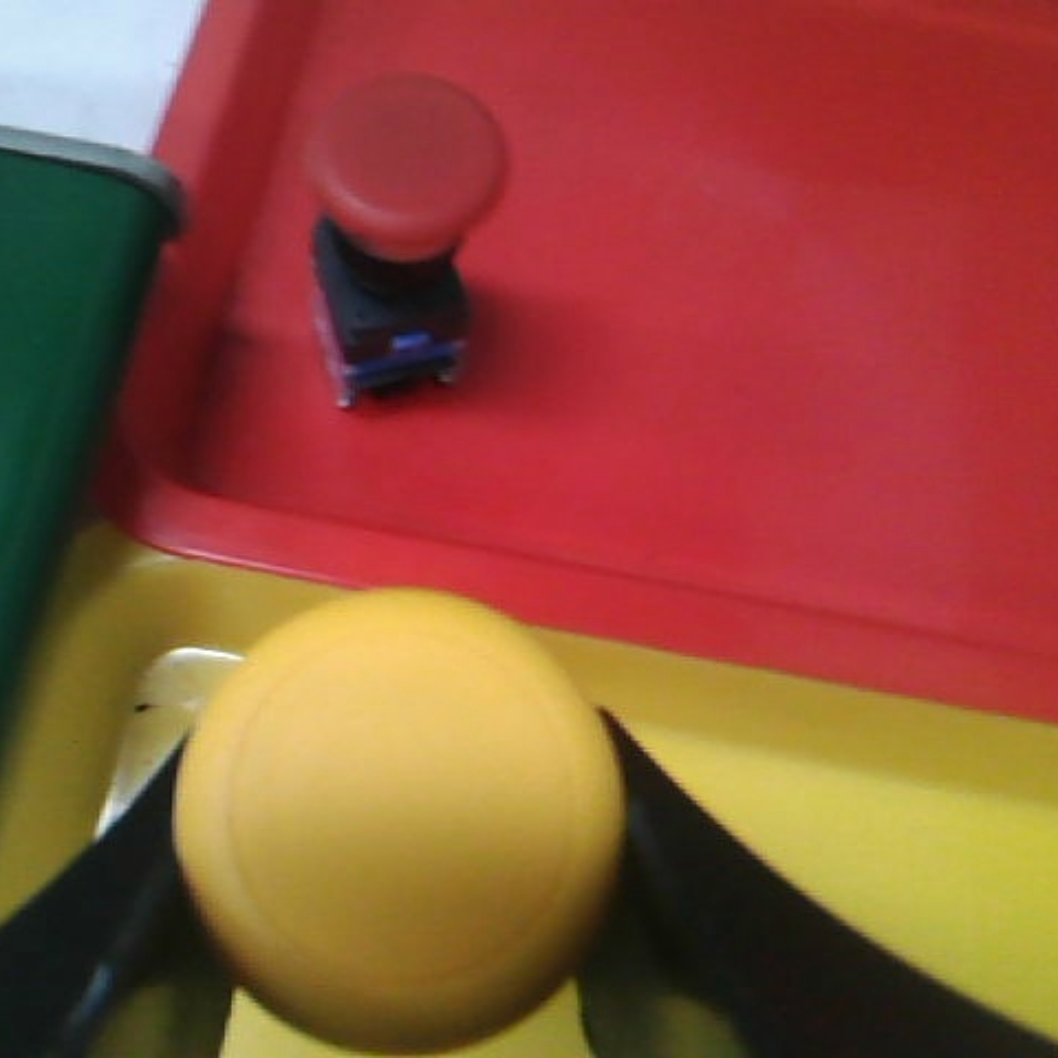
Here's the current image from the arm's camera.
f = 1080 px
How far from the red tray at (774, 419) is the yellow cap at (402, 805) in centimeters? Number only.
21.4
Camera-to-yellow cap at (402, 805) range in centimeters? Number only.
8.6
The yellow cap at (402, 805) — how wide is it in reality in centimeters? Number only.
3.6
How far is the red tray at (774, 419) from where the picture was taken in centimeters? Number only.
27.2
